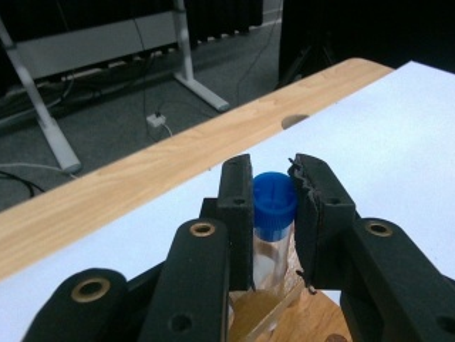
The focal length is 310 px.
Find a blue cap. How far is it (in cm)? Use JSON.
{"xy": [275, 200], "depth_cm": 8.8}
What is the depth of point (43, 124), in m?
1.395
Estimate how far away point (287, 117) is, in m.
0.407
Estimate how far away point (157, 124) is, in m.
1.444
